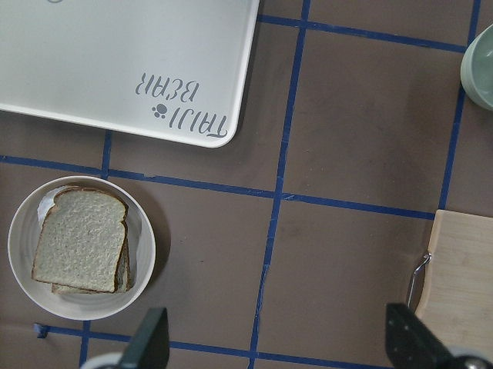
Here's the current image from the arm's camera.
Thinking about their actual sizes, which is smaller, the plate near (78, 307) or the bread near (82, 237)?
the bread

Picture-wise, does getting the bread to the plate near (78, 307) require moving it down or up?
down

Assuming the camera doesn't move, which way should the plate near (78, 307) be pushed sideways so it sits in the horizontal centre of the image?
right

